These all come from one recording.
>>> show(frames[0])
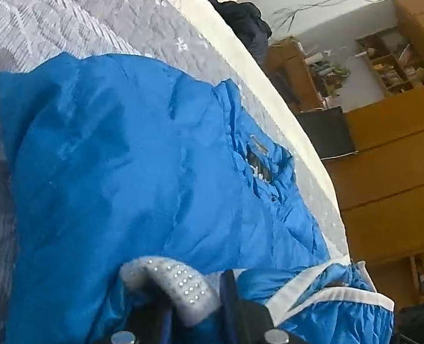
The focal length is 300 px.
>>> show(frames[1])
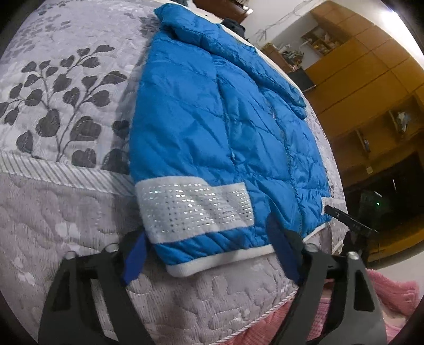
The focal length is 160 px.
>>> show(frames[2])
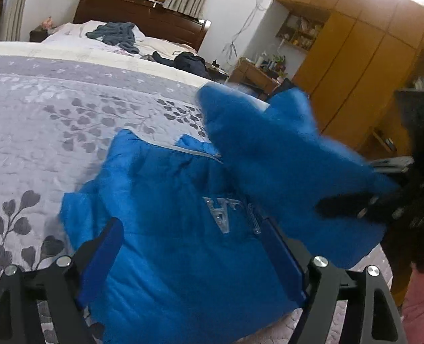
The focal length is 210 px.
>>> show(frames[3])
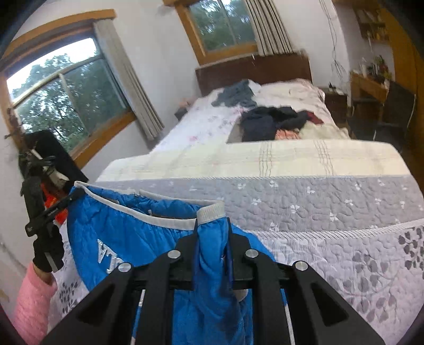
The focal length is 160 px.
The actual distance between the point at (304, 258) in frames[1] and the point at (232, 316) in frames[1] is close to 4 inches.
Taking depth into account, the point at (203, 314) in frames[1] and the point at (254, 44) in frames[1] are 135 inches apart.
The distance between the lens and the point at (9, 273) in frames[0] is 4 inches.
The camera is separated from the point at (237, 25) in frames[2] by 99 inches.
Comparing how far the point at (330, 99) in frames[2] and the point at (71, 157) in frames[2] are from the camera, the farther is the point at (330, 99) in frames[2].
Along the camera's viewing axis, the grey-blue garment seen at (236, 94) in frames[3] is 73 inches out.
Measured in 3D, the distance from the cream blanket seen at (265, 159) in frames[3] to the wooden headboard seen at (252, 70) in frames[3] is 87 inches.
